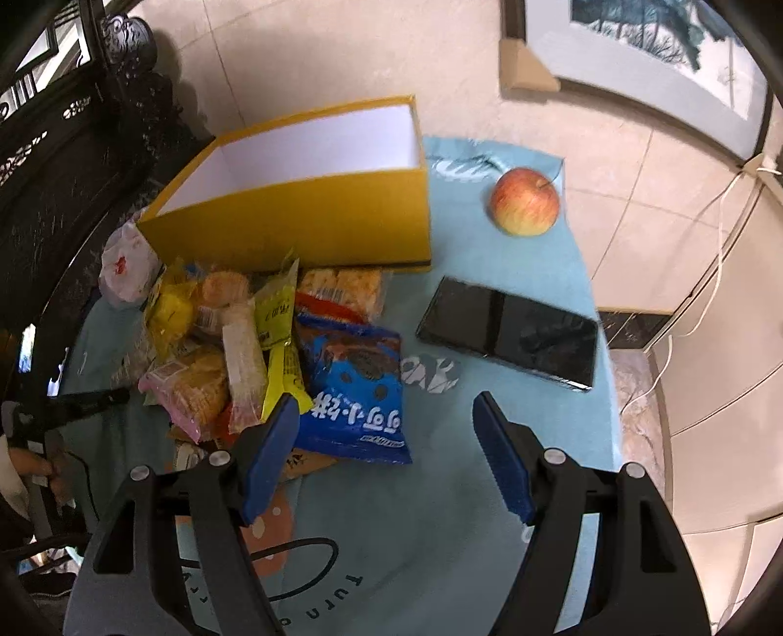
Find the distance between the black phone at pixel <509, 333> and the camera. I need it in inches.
Its depth is about 9.6 in.
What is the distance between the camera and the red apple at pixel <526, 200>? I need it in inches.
The camera is 10.4 in from the red apple at pixel <526, 200>.
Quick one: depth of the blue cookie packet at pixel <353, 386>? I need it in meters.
Somewhere near 0.192 m.
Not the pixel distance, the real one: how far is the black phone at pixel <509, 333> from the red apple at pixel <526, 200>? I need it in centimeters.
Straight line: 13.8 cm.
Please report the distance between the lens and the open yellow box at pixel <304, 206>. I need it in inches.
9.1 in, roughly.
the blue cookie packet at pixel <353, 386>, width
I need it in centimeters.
Something like 6.6 cm.
